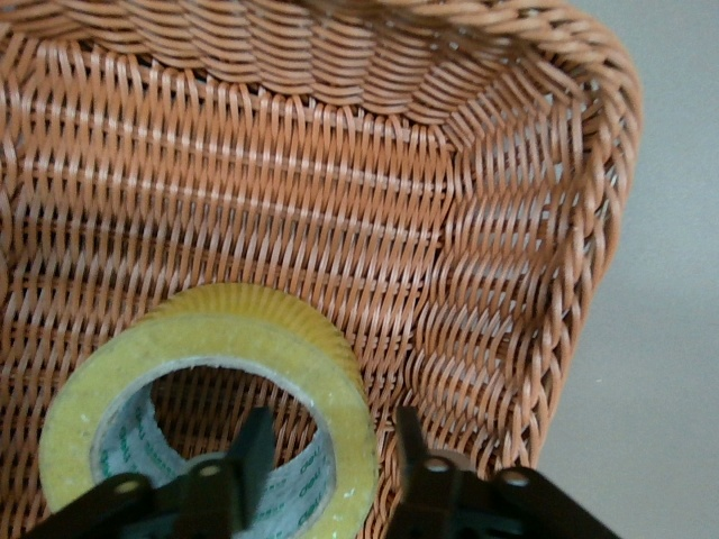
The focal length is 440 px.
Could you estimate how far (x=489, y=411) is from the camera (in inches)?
6.32

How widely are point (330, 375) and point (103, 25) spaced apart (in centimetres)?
14.4

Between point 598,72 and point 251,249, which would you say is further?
point 251,249

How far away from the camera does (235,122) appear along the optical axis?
0.174 meters

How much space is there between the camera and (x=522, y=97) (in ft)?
0.497

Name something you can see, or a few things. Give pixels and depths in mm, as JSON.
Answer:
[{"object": "basket wall", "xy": [506, 224], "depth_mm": 165}, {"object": "tape", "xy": [225, 327], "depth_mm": 133}]

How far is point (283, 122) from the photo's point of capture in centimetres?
17.7

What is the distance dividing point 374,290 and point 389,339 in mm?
25

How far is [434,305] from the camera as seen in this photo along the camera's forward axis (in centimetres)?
19.0

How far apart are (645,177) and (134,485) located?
0.239 meters

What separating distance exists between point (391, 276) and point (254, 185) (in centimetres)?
7.0

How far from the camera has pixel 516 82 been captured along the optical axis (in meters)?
0.149

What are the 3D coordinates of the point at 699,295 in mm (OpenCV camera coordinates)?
(175, 13, 224)

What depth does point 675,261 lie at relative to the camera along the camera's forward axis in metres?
0.218

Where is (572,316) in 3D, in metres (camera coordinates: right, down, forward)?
(0.069, 0.015, 0.143)

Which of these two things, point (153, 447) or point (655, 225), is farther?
point (655, 225)

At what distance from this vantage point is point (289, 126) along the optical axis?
176mm

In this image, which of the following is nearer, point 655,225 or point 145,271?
point 145,271
